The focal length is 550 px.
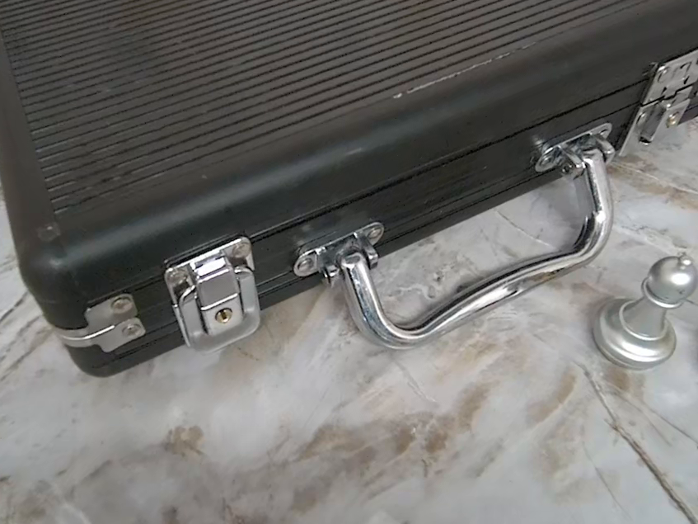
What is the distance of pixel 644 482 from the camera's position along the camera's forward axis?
18.1 centimetres

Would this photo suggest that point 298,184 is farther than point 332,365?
No

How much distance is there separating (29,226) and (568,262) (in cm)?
18.9

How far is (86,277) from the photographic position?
0.15 meters

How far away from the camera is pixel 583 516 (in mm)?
174

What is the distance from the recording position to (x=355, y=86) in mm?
192

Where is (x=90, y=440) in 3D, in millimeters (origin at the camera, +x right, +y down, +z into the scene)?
(-89, 57, 179)

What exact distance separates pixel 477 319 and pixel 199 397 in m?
0.11

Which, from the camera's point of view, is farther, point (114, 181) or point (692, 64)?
point (692, 64)

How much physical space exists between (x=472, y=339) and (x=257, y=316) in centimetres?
8.0

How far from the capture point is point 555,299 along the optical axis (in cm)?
22.2

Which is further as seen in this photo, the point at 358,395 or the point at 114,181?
the point at 358,395

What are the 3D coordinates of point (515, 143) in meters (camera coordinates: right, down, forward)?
(0.059, -0.040, 0.214)

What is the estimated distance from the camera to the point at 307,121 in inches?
7.12

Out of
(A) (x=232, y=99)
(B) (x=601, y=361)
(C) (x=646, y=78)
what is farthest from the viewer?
(C) (x=646, y=78)

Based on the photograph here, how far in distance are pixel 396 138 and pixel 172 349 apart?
0.11 metres

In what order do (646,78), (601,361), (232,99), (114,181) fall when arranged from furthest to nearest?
(646,78), (601,361), (232,99), (114,181)

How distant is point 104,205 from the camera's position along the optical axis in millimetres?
155

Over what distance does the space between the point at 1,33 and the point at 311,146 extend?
0.14 m

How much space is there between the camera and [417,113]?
7.32 inches

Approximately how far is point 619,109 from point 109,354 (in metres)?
0.21

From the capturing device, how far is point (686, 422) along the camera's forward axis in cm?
19.5

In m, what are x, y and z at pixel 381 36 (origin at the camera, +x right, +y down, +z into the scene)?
(0.010, -0.077, 0.211)
